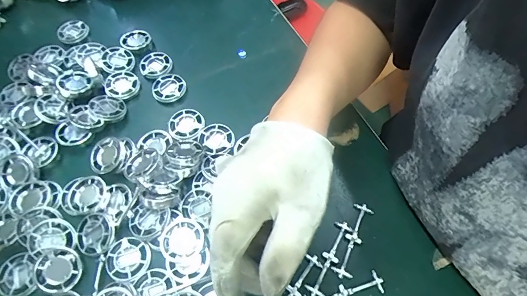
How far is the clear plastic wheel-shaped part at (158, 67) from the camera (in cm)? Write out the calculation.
Opposite edges: (138, 65), (173, 65)
Physical size ≈ 4.3 cm
Size in the image = 173 − 138 = 35 px
Focal length ≈ 340 px
Depth = focal length × physical size / size in the image = 340 × 4.3 / 35 = 41.8 cm
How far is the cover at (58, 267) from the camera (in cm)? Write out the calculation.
Opposite edges: (33, 269), (83, 269)
Physical size ≈ 4.4 cm
Size in the image = 83 − 33 = 50 px
Depth = focal length × physical size / size in the image = 340 × 4.4 / 50 = 29.9 cm
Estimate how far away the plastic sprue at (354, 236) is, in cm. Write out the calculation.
Opposite edges: (365, 203), (339, 278)
Physical size ≈ 7.2 cm
Size in the image = √((365 − 339)² + (278 − 203)²) = 79 px
Depth = focal length × physical size / size in the image = 340 × 7.2 / 79 = 31.0 cm
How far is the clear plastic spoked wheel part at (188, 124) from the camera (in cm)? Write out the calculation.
Opposite edges: (167, 124), (204, 124)
Physical size ≈ 4.1 cm
Size in the image = 204 − 167 = 37 px
Depth = focal length × physical size / size in the image = 340 × 4.1 / 37 = 37.7 cm
